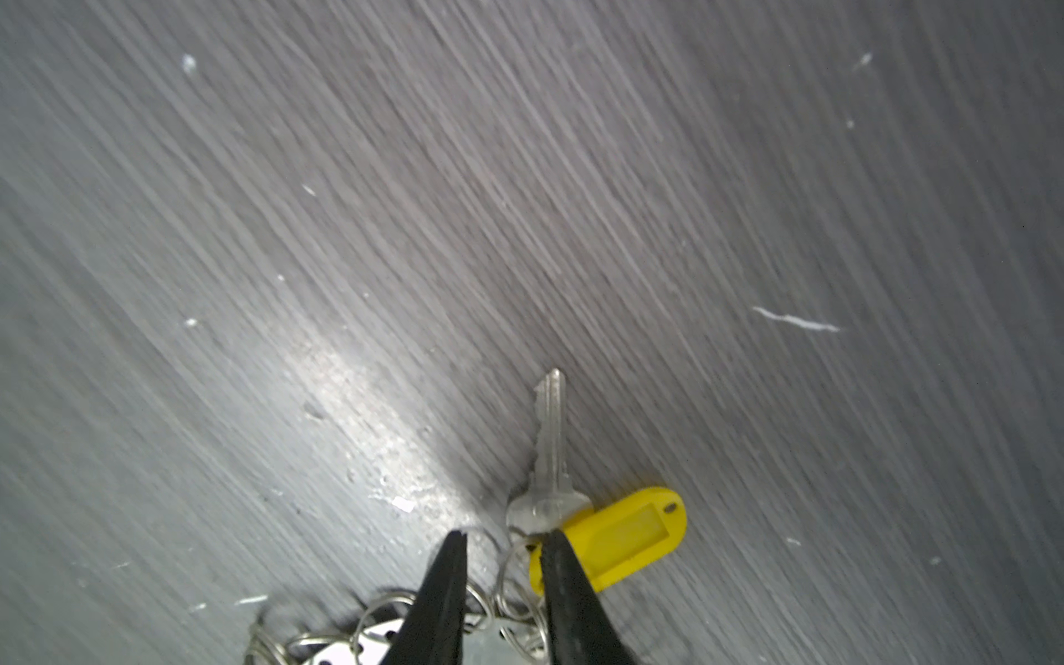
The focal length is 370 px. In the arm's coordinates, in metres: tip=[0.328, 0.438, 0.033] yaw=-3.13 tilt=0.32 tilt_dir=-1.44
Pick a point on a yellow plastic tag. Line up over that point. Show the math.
Yellow plastic tag: at (633, 532)
Spot straight below the gripper: (506, 514)
Offset right in the image ≈ 0.036 m
Offset up in the image ≈ -0.002 m
Image right, in the arm's axes = (cos(yaw), sin(yaw)) = (cos(-3.13), sin(-3.13)) = (-1.000, -0.012)
Image up, in the arm's axes = (-sin(yaw), cos(yaw)) = (0.012, -1.000)
Move = offset right × image right + offset up × image up = 0.036 × (-1.000, -0.012) + (-0.002) × (0.012, -1.000) = (-0.036, 0.002) m
New position = tip + move = (0.328, 0.438) + (-0.036, 0.002) = (0.292, 0.440) m
Length of the move = √((-0.036)² + 0.002²) = 0.036 m
Lined up before moving (within 0.02 m)? 0.036 ≥ 0.02, so no
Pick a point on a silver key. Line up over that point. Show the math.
Silver key: at (552, 502)
Spot straight below the gripper: (506, 514)
Offset right in the image ≈ 0.013 m
Offset up in the image ≈ 0.005 m
Image right, in the arm's axes = (cos(yaw), sin(yaw)) = (cos(-3.13), sin(-3.13)) = (-1.000, -0.012)
Image up, in the arm's axes = (-sin(yaw), cos(yaw)) = (0.012, -1.000)
Move = offset right × image right + offset up × image up = 0.013 × (-1.000, -0.012) + 0.005 × (0.012, -1.000) = (-0.013, -0.005) m
New position = tip + move = (0.328, 0.438) + (-0.013, -0.005) = (0.315, 0.433) m
Length of the move = √((-0.013)² + (-0.005)²) = 0.014 m
Lined up before moving (within 0.02 m)? 0.014 < 0.02, so yes
